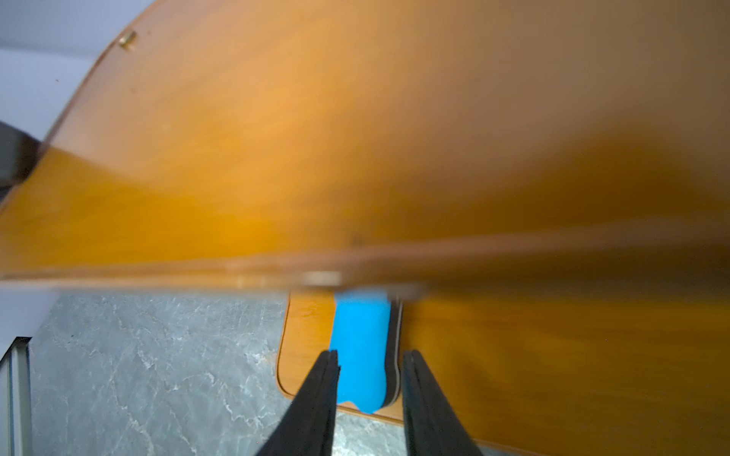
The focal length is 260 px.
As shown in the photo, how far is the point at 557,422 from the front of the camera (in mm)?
107

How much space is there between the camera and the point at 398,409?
0.436ft

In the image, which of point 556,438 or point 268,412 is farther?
point 268,412

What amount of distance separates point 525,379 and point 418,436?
75 millimetres

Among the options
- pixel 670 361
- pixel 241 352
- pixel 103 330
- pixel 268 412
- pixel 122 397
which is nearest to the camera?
pixel 670 361

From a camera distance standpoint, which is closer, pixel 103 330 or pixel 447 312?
pixel 447 312

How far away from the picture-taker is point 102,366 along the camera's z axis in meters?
0.279

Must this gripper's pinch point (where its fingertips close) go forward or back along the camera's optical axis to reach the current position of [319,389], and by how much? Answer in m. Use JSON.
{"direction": "back", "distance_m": 0.021}

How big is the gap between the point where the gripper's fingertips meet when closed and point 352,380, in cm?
3.9

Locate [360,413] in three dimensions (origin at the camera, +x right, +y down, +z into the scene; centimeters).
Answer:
(-0.3, 10.1, 14.4)

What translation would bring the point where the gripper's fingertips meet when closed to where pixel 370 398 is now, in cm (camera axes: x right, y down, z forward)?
(0.1, 2.8, 2.7)

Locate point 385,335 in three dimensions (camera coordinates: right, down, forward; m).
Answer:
(0.010, 0.055, 0.134)

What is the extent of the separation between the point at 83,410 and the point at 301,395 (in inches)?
14.27

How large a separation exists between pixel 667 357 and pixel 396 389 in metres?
0.111

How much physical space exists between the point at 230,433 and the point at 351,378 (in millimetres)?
120

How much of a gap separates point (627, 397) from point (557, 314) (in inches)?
1.32

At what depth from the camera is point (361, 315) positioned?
0.139 metres

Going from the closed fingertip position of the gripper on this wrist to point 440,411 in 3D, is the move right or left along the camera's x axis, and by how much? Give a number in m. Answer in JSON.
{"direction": "right", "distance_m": 0.019}

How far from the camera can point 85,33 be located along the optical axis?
0.371 metres

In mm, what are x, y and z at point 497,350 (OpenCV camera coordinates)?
(64, 58, 124)

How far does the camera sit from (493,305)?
0.132 metres

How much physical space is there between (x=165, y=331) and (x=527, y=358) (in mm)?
307

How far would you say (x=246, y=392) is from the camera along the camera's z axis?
185 mm

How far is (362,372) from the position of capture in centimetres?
12.7

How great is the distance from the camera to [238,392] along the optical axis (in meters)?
0.188

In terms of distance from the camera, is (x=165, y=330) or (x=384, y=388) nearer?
(x=384, y=388)

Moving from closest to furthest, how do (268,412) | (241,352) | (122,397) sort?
(268,412), (241,352), (122,397)
